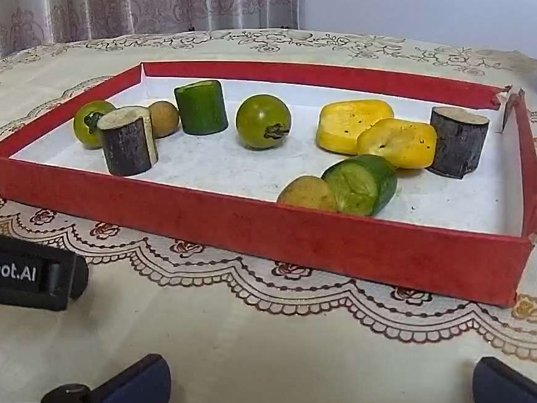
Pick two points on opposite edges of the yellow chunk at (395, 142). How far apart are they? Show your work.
Physical size: about 4.1 cm
Endpoints: (358, 138), (434, 148)
Size in pixels = sqrt((434 - 358)^2 + (148 - 138)^2) = 77 px
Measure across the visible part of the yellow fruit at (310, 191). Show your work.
Physical size: about 2.2 cm
Endpoints: (284, 188), (334, 195)
Size in pixels = sqrt((334 - 284)^2 + (195 - 188)^2) = 50 px
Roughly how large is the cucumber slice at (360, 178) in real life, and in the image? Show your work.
Physical size: about 2.8 cm
Endpoints: (350, 158), (378, 211)
Size in pixels = sqrt((378 - 350)^2 + (211 - 158)^2) = 60 px
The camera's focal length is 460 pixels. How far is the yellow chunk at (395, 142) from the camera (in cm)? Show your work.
Distance from the camera = focal length * physical size / size in pixels = 460 * 4.1 / 77 = 24.5 cm
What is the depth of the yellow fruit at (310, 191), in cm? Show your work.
Distance from the camera = focal length * physical size / size in pixels = 460 * 2.2 / 50 = 20.2 cm
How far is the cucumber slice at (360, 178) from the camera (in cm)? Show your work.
Distance from the camera = focal length * physical size / size in pixels = 460 * 2.8 / 60 = 21.5 cm
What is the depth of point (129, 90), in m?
0.359
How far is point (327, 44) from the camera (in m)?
0.522
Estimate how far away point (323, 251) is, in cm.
18.6
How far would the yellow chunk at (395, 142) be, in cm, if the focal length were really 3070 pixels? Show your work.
Distance from the camera = focal length * physical size / size in pixels = 3070 * 4.1 / 77 = 163.5 cm
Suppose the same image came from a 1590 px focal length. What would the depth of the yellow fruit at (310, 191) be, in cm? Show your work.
Distance from the camera = focal length * physical size / size in pixels = 1590 * 2.2 / 50 = 70.0 cm
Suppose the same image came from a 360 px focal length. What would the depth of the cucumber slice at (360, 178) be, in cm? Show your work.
Distance from the camera = focal length * physical size / size in pixels = 360 * 2.8 / 60 = 16.8 cm
